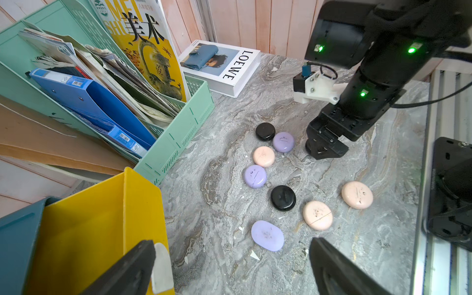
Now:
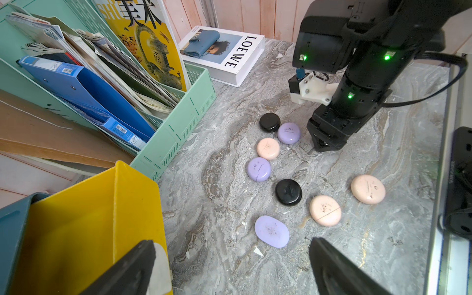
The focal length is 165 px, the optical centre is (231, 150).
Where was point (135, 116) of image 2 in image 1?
[137, 125]
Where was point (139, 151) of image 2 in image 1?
[140, 158]
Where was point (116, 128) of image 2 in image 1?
[120, 137]
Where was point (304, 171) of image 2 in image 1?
[298, 178]
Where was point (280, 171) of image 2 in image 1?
[275, 178]
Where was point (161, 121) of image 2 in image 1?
[161, 129]
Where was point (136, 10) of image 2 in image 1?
[140, 27]
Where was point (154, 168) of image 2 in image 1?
[154, 175]
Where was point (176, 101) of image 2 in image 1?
[176, 111]
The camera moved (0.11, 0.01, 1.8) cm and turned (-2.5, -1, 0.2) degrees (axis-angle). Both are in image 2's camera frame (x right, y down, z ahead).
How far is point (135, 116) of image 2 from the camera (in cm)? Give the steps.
Match in image 1: (137, 125)
Lens distortion: small
Without the rotation = (137, 125) rotated by (2.5, 1, -0.2) degrees = (140, 118)
Parallax in x = 140 − 135 = 5 px, too small to triangulate
Depth by eye ≈ 32.7 cm
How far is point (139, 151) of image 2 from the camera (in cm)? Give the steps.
Match in image 1: (140, 158)
Lens distortion: small
Without the rotation = (140, 158) rotated by (2.5, 1, -0.2) degrees = (144, 151)
Parallax in x = 144 − 139 = 5 px, too small to triangulate
Depth by eye ≈ 32.5 cm
